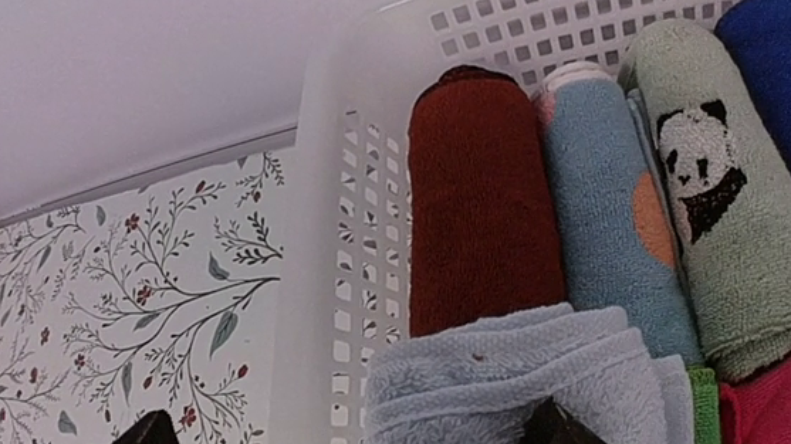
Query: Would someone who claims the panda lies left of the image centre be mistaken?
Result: Yes.
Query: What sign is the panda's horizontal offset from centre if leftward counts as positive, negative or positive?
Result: Negative.
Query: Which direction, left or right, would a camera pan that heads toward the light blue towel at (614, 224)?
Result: Right.
